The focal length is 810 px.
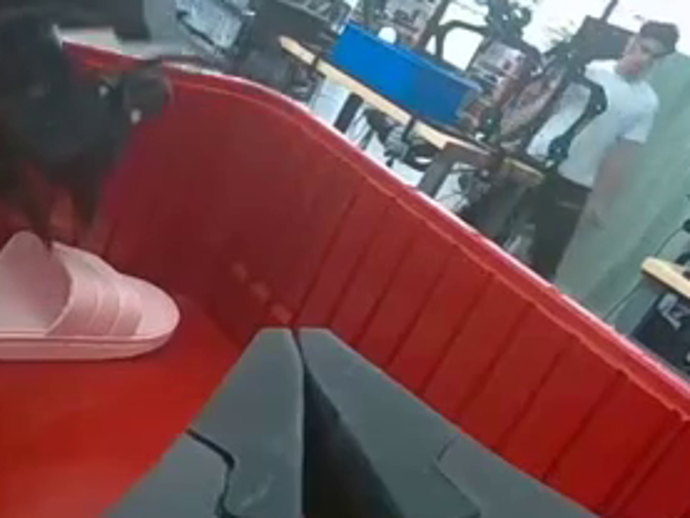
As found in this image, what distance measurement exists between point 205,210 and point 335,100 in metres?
3.434

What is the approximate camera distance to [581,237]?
186.29 inches

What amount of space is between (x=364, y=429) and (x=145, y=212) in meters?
0.641

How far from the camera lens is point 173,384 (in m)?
0.637

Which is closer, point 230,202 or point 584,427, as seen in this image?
point 584,427

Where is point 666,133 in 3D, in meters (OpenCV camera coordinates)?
(1.644, -0.663, 4.530)

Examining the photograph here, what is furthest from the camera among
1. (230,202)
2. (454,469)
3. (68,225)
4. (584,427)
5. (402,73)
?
(402,73)

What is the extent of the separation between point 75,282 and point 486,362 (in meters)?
0.296

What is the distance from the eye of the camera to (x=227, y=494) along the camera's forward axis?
6.2cm

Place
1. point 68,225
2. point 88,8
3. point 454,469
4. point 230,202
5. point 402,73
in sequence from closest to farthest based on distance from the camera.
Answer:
1. point 454,469
2. point 88,8
3. point 68,225
4. point 230,202
5. point 402,73

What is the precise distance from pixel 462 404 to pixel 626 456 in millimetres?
108

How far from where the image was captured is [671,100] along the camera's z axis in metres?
4.543

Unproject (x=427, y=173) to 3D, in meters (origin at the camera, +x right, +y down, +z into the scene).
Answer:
(0.354, -0.395, 3.787)

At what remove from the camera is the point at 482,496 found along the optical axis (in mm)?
66

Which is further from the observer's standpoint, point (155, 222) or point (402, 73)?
point (402, 73)

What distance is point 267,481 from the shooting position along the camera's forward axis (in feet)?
0.218

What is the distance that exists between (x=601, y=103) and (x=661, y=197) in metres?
0.576

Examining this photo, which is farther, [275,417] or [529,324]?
[529,324]

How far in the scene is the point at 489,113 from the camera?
4304mm

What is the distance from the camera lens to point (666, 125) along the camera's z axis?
4537 millimetres

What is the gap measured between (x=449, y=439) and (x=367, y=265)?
541 mm

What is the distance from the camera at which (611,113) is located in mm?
4428

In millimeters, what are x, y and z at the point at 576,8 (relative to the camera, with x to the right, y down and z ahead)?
(1198, -1332, 4495)
